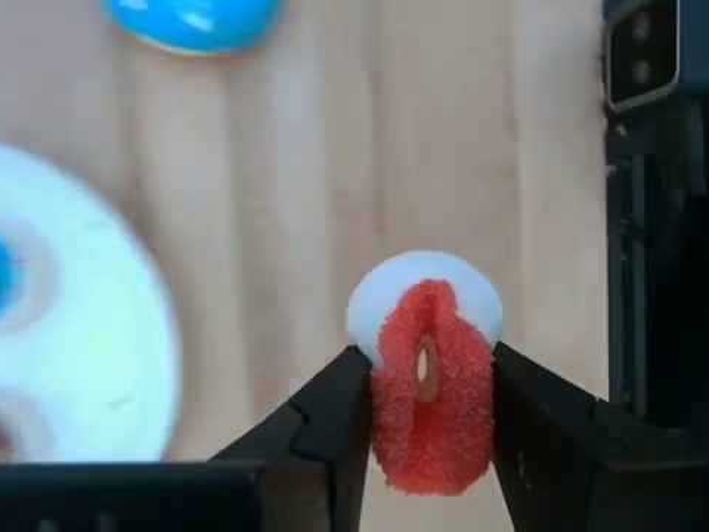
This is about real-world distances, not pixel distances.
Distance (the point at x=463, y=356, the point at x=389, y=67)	17.3 centimetres
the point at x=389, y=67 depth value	22.3 centimetres
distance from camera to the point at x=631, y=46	19.7 centimetres
